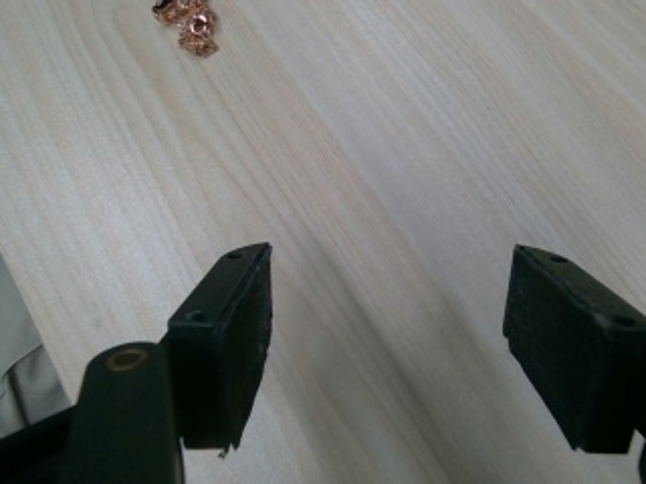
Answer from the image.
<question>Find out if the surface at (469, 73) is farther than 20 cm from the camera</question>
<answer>No</answer>
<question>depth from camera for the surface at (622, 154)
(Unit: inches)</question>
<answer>5.0 in</answer>
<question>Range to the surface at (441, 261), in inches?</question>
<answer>5.0 in</answer>
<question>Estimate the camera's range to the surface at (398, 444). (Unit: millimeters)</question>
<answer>117 mm</answer>
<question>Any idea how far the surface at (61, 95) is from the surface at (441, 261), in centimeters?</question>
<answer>13.6 cm</answer>
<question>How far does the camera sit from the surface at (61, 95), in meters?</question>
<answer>0.151 m</answer>
